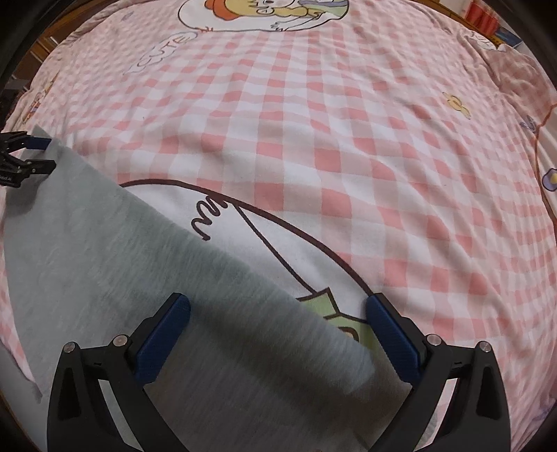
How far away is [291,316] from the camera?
9.5cm

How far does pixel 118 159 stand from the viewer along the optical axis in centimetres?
13.0

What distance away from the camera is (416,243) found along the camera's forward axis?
0.113 metres

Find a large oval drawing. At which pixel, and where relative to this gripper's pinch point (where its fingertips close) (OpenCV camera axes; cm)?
(272, 243), offset (-0.4, -3.2, -1.6)

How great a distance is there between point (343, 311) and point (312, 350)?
2.7 cm

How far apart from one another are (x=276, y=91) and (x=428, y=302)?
0.200m

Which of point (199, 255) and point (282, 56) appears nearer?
point (199, 255)

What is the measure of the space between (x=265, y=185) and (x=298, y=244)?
1.55 inches

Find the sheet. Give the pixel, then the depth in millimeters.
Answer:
[348,156], 131 millimeters

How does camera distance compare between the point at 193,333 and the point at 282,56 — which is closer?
the point at 193,333

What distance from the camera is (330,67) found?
18.4 centimetres

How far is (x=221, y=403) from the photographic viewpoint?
0.082 m

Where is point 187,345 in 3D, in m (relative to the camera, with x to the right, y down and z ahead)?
(-0.046, 0.057, 0.092)

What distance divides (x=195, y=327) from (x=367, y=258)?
0.322ft

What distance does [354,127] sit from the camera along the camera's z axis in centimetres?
14.5

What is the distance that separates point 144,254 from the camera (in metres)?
0.107

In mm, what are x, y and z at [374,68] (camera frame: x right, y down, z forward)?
(117, -202, 183)

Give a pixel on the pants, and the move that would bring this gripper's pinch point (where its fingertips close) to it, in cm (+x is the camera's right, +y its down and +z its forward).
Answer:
(122, 278), offset (-9.4, -1.0, -2.8)

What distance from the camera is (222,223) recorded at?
0.116 m

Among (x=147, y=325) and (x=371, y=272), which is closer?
(x=147, y=325)
